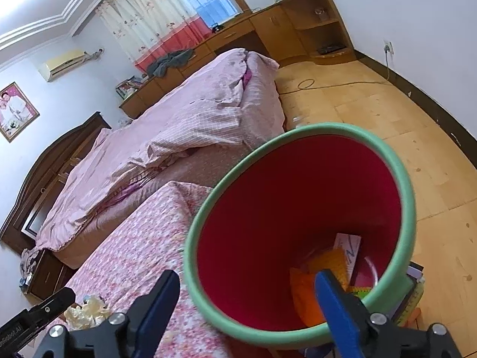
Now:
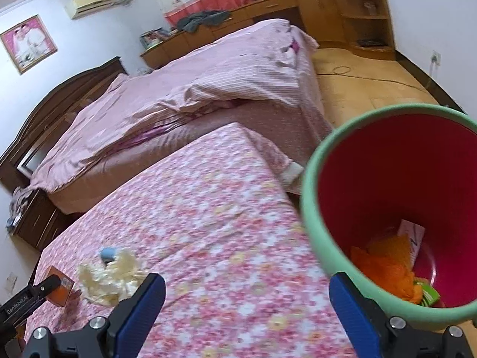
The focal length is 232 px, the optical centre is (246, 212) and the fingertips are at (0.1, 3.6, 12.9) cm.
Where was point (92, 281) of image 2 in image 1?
[73, 318]
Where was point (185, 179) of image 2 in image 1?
[134, 237]
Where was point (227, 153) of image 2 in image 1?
[159, 213]
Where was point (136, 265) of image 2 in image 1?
[102, 305]
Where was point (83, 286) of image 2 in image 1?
[69, 321]
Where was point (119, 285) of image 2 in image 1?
[90, 319]
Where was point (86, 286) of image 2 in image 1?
[70, 321]
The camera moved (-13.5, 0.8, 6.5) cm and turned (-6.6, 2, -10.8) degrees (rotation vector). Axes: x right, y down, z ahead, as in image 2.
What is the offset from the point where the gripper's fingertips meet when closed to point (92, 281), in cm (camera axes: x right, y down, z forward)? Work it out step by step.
Match in image 1: (73, 318)
Lens distortion: too large to triangulate
Depth ≈ 17.9 cm
Right of the camera ≈ -14.8 cm
Down from the camera ≈ 6.6 cm
From the fingertips = (right, down, depth) - fingertips = (-14.8, 6.6, 17.9) - (0.1, 3.6, 12.9) = (-14.9, 3.0, 5.0) cm
Would closing now pinch that exact spot? no
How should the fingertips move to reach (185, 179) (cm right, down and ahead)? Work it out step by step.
Match in image 1: (134, 237)
Lens distortion: too large to triangulate
Depth ≈ 31.4 cm
Right of the camera ≈ -8.4 cm
Down from the camera ≈ -4.7 cm
From the fingertips = (right, down, depth) - fingertips = (-8.4, -4.7, 31.4) - (0.1, 3.6, 12.9) = (-8.5, -8.3, 18.5) cm
Would closing now pinch that exact spot? no
